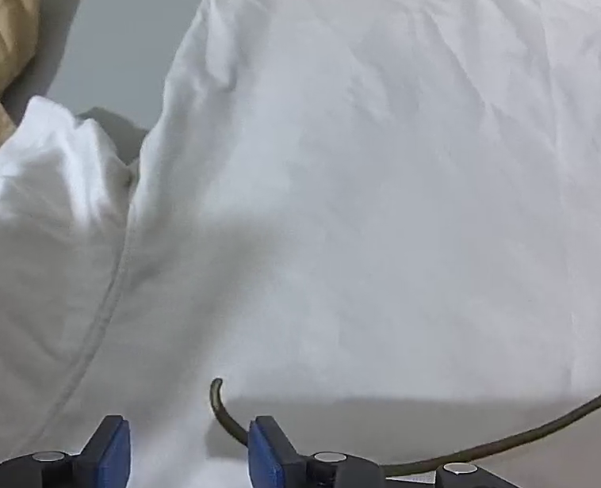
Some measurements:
estimated 3D distance, point <495, 470> to point <101, 386> (millimetres)	140
d(point <296, 355>, point <433, 116>) (millimetres)	139
point <360, 3> / point <5, 295> distance (millimetres)	255
point <101, 386> distance from viewpoint (millimetres)	198
camera range to point <296, 355> (millimetres)	208
depth at point <517, 403> (millimetres)	194
